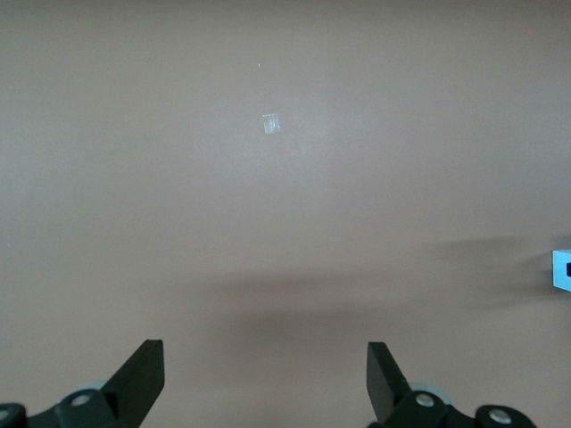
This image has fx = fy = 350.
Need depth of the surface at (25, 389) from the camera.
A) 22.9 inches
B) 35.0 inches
A)

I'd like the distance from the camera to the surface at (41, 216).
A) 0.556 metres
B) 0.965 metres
A)

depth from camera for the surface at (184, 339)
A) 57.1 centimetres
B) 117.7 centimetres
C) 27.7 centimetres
A)

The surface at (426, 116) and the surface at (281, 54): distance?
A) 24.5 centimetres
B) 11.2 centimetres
A)

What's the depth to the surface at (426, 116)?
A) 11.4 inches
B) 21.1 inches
B)

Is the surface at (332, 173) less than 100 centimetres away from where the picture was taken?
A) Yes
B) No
A)

